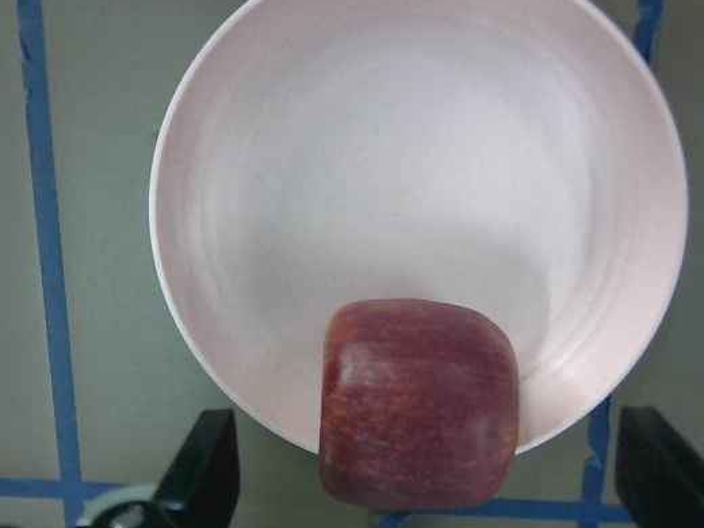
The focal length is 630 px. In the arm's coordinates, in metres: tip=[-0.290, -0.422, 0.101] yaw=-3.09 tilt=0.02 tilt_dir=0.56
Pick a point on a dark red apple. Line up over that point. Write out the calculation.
Dark red apple: pixel (420, 377)
Where the gripper would land: (421, 370)
Offset right in the picture: about 0.000 m
Offset up in the picture: about -0.002 m
Picture right, in the arm's axes = (cos(yaw), sin(yaw)) = (cos(-3.09), sin(-3.09)) = (-0.999, -0.052)
Picture up, in the arm's axes = (-sin(yaw), cos(yaw)) = (0.052, -0.999)
Move = offset right * picture right + offset up * picture up = 0.000 * (-0.999, -0.052) + (-0.002) * (0.052, -0.999) = (0.000, 0.002) m
Target = tip + move = (-0.290, -0.422) + (0.000, 0.002) = (-0.290, -0.420) m
Distance to move = sqrt(0.000^2 + 0.002^2) = 0.002 m
Lined up to begin with (within 0.02 m)? 0.002 < 0.02, so yes
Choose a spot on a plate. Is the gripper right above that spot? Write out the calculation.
Plate: pixel (409, 123)
Where the gripper would land: (421, 370)
Offset right in the picture: about -0.003 m
Offset up in the picture: about 0.076 m
Picture right, in the arm's axes = (cos(yaw), sin(yaw)) = (cos(-3.09), sin(-3.09)) = (-0.999, -0.052)
Picture up, in the arm's axes = (-sin(yaw), cos(yaw)) = (0.052, -0.999)
Move = offset right * picture right + offset up * picture up = -0.003 * (-0.999, -0.052) + 0.076 * (0.052, -0.999) = (0.007, -0.076) m
Target = tip + move = (-0.290, -0.422) + (0.007, -0.076) = (-0.283, -0.498) m
Distance to move = sqrt(0.007^2 + (-0.076)^2) = 0.076 m
Lined up (within 0.02 m)? 0.076 >= 0.02, so no
